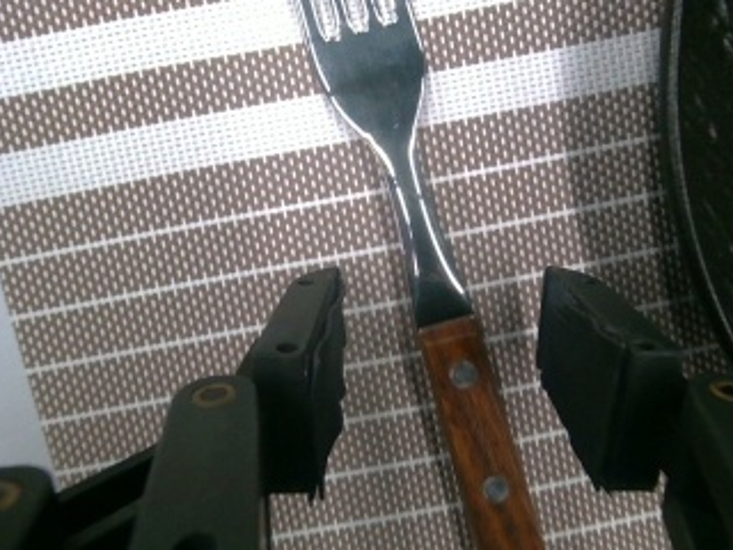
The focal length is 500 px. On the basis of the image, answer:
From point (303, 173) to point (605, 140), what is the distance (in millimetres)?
69

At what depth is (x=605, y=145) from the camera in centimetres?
11.0

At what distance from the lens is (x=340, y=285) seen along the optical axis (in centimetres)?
10.1

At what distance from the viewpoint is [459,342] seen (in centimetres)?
9.5

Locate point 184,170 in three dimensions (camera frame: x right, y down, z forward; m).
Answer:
(-0.040, -0.023, 0.113)

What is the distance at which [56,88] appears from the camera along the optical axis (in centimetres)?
11.2

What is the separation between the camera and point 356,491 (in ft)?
0.391

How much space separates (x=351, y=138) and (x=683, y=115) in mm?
66

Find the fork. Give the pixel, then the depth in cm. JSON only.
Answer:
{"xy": [418, 230], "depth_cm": 11.0}

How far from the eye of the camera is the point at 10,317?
11.9 cm

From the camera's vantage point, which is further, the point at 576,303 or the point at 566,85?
the point at 566,85

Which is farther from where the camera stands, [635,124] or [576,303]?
[635,124]

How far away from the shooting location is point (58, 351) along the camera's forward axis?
0.119m

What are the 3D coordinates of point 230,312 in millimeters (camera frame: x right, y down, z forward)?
(-31, 9, 116)

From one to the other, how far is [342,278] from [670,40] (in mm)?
80

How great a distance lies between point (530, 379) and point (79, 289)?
0.348ft

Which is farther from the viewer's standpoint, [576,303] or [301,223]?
[301,223]

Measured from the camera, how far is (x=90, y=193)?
114 mm
